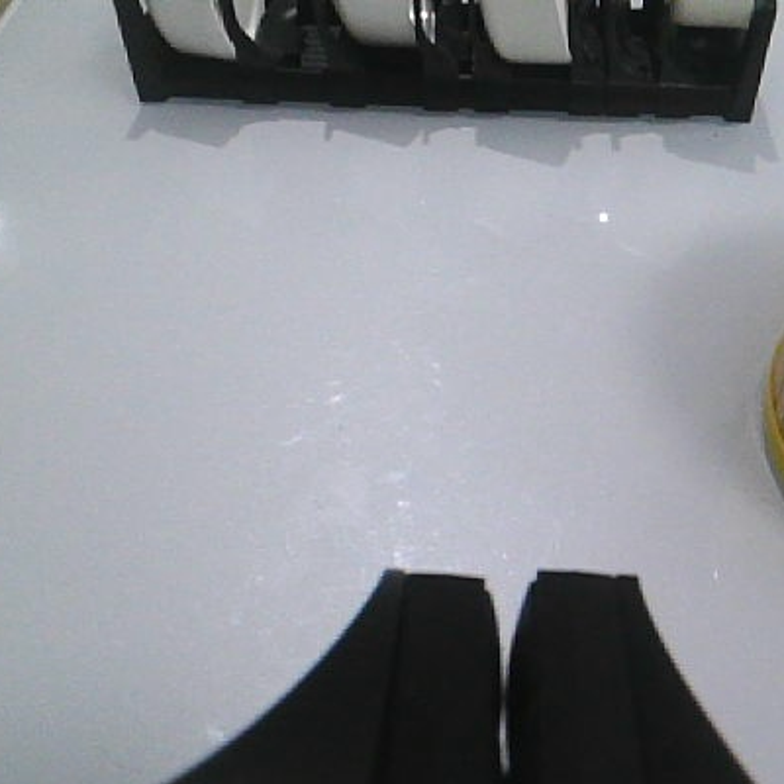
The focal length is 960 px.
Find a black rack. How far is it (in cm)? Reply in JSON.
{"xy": [637, 63], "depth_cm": 64.0}
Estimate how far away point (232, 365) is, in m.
0.472
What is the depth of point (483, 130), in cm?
62.3
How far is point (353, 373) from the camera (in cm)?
47.3
